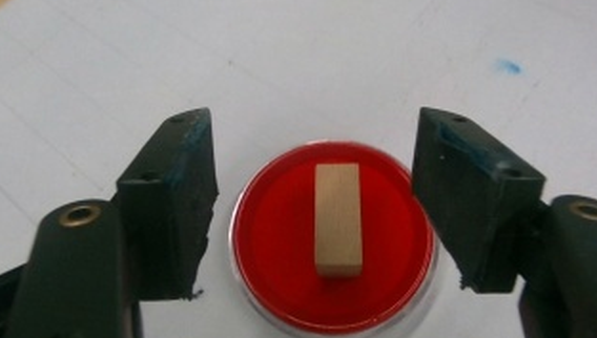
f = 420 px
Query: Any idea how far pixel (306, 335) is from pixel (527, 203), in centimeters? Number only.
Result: 10.5
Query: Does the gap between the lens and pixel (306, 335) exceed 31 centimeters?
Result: no
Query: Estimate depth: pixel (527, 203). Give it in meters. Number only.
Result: 0.075
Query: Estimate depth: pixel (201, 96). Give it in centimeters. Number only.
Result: 20.8
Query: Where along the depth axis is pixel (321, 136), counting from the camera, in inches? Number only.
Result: 7.5
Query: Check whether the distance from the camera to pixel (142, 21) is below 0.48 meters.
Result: yes
